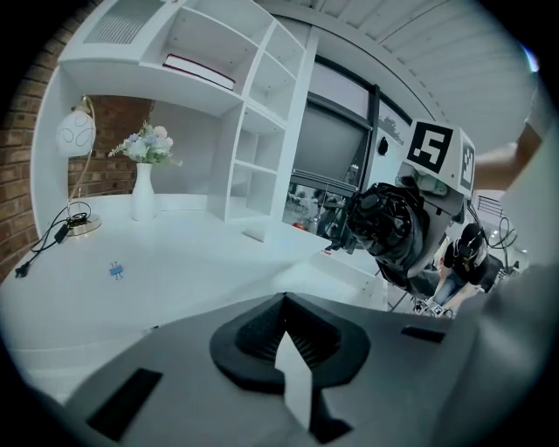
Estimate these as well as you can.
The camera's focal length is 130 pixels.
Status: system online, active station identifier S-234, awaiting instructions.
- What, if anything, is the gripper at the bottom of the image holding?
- The gripper does not appear to be holding anything.
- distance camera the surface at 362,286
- 42.4 cm
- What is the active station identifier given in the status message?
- The active station identifier is S-234.
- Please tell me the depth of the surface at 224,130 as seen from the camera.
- 49.2 cm
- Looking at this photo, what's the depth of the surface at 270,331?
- 8.1 cm
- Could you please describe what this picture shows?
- A wide-angle view from a gripper shows a white desk with shelves, a lamp and a vase of flowers beside a brick wall, with another device bearing a black-and-white marker and a person on the right.
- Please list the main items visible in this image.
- Desk with shelves, lamp, vase of flowers, book, blue clip, black cable, gripper, person
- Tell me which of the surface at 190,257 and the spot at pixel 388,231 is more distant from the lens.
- the surface at 190,257
